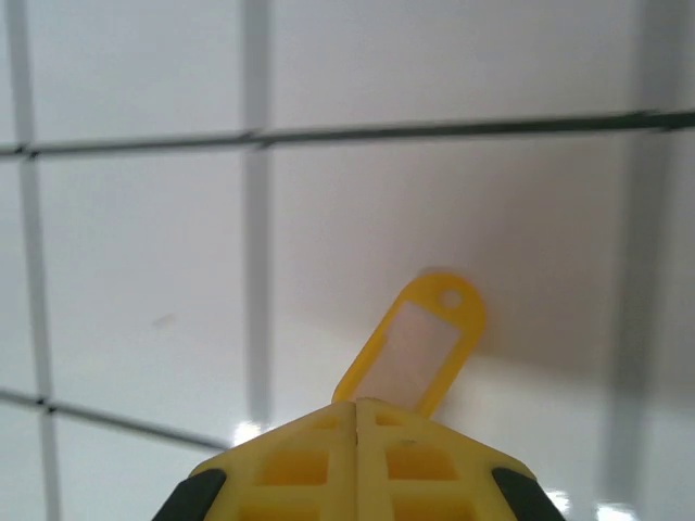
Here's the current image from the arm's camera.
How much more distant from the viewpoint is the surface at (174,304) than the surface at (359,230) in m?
Depth difference is 0.025m.
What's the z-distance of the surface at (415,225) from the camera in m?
Approximately 0.113m.
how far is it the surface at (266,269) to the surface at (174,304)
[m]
Close to 0.038m.
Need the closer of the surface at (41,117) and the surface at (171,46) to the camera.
the surface at (171,46)
